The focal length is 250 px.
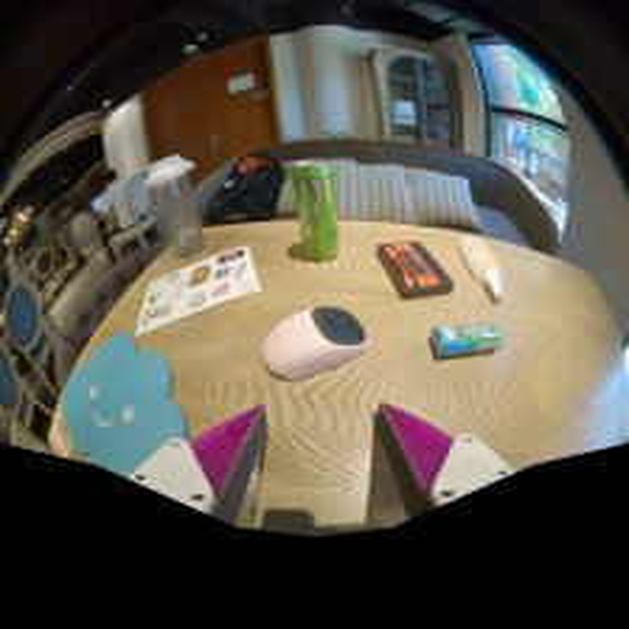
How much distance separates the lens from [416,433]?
4.27 inches

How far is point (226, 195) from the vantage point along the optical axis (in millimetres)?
1110

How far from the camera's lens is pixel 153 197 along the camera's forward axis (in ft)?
1.127

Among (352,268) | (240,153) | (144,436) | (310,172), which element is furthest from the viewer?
(240,153)

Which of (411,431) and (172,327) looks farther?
(172,327)

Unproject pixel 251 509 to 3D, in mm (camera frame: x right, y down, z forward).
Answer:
(-51, 158, 144)

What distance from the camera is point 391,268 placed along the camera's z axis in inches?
12.89

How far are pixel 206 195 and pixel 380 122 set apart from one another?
6.287ft

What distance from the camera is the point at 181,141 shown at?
2.205 meters

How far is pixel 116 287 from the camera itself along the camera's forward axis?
2.016 ft

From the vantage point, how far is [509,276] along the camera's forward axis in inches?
12.28

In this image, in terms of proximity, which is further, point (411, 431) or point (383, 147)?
point (383, 147)

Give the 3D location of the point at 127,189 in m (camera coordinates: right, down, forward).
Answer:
(-1.875, -1.245, 1.640)

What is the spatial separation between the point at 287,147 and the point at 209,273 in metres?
1.251

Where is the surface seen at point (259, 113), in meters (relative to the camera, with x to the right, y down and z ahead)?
(-0.633, -2.294, 2.040)

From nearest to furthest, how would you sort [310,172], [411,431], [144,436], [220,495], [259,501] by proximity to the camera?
[220,495], [411,431], [259,501], [144,436], [310,172]

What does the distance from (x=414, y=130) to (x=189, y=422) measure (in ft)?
8.527

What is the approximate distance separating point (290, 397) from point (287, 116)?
2904 millimetres

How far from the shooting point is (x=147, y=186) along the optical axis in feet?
1.066

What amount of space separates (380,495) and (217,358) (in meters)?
0.217

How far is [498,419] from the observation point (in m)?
0.166

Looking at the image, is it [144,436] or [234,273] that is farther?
[234,273]

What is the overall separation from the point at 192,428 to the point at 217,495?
16.6 centimetres
